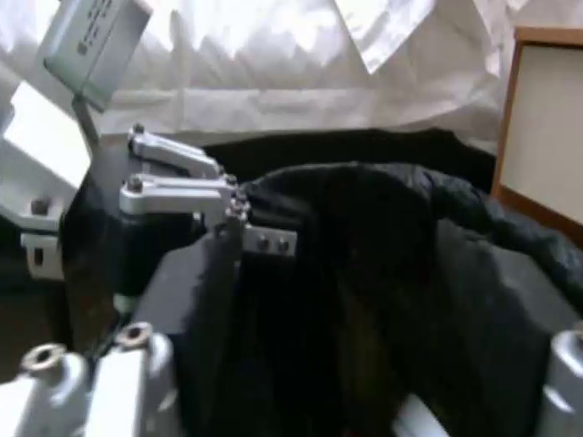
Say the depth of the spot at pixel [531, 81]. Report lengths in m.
I'd say 0.529 meters.
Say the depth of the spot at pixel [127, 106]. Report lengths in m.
The camera is 0.484 meters from the spot at pixel [127, 106].
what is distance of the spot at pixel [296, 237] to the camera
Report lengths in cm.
I'd say 21.4 centimeters.
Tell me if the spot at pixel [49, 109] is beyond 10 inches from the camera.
No
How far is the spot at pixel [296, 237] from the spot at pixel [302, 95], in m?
Just about 0.335 meters.
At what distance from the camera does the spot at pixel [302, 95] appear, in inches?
Maybe 20.7 inches.
